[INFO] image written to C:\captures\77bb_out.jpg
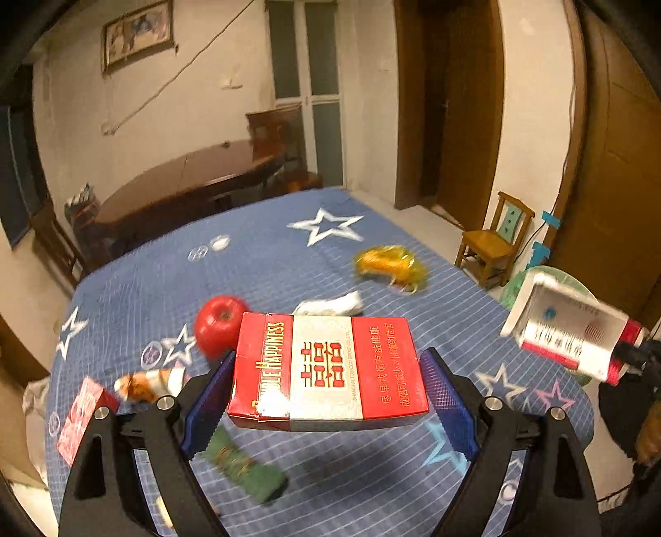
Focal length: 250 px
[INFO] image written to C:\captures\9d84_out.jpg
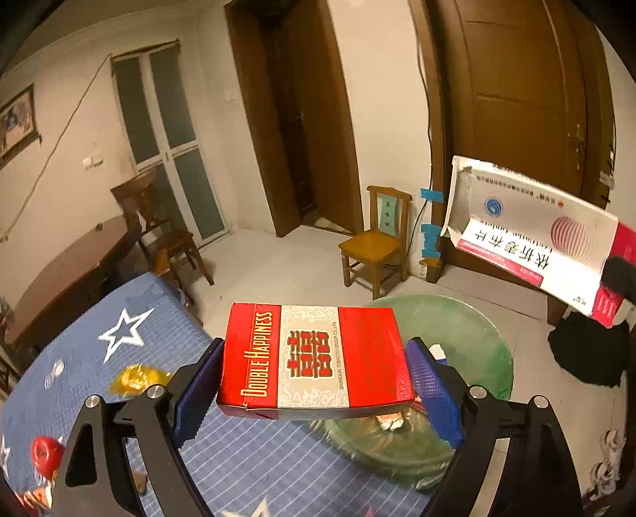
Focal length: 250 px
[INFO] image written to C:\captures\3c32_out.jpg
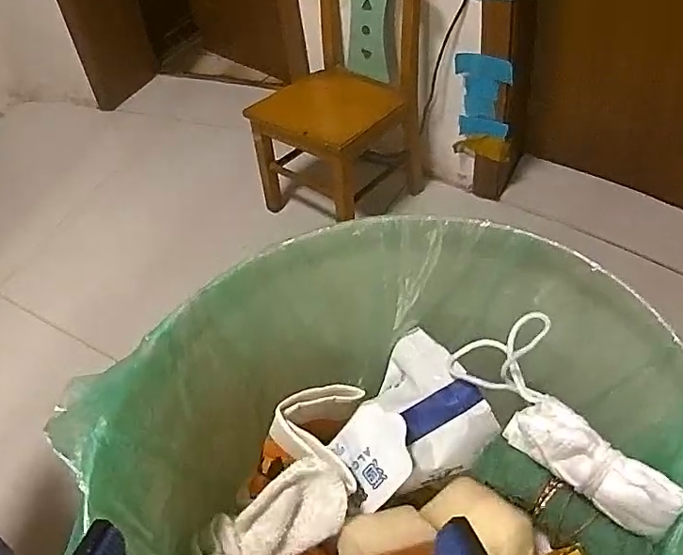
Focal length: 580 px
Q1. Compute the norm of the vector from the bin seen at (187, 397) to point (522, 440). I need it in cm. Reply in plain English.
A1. The distance is about 14 cm.

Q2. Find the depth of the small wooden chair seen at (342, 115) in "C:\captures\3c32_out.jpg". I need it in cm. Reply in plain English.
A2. Approximately 111 cm.

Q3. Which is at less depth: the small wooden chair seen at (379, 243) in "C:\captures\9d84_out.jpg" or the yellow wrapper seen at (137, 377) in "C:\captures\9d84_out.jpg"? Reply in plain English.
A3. I'd say the yellow wrapper.

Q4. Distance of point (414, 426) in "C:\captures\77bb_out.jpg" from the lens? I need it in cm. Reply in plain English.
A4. Looks like 22 cm.

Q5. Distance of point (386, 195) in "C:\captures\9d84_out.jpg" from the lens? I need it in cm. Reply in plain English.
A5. 122 cm.

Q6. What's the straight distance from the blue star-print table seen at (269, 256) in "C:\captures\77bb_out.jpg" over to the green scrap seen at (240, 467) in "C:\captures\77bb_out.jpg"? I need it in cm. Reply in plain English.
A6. Around 34 cm, point to point.

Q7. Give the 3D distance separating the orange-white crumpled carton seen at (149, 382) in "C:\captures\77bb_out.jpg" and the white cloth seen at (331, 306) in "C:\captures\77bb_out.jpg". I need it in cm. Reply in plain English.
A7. Roughly 24 cm in a straight line.

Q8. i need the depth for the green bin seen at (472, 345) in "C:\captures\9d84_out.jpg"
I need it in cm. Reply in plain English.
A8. I'd estimate 28 cm.

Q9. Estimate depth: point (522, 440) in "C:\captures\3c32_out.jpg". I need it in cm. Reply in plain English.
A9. The camera is 22 cm from point (522, 440) in "C:\captures\3c32_out.jpg".

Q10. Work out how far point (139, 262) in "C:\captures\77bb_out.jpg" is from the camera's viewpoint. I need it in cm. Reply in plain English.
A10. Its depth is about 45 cm.

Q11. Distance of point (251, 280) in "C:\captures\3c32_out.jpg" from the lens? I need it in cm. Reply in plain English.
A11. Estimated at 25 cm.

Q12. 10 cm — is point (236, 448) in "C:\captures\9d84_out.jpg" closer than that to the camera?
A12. Nope

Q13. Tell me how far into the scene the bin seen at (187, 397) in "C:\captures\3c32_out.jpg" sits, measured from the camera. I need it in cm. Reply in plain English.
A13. Roughly 23 cm from the viewpoint.

